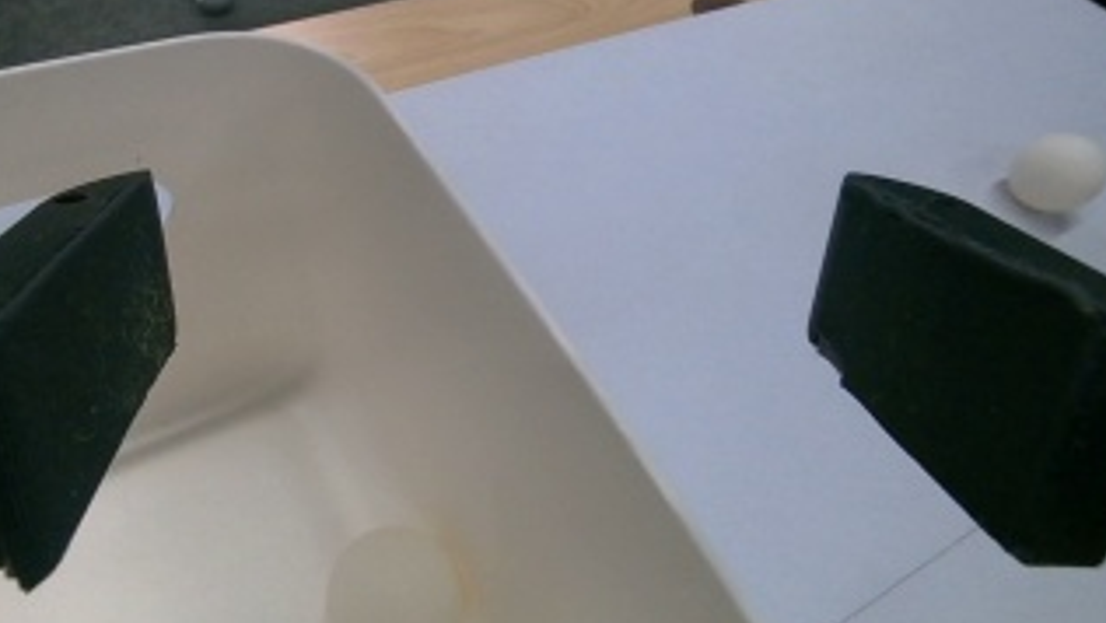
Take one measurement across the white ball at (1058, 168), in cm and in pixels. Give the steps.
Real size: about 3.8 cm
Edges: (1058, 134), (1058, 211)
Apparent size = 211 - 134 = 77 px
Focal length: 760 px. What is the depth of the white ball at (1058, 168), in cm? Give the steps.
Depth = focal length * real size / apparent size = 760 * 3.8 / 77 = 37.5 cm
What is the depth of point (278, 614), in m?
0.244
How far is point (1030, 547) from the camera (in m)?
0.070
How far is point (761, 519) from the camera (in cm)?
27.5
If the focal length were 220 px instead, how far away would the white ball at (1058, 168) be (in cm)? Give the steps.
Depth = focal length * real size / apparent size = 220 * 3.8 / 77 = 10.9 cm
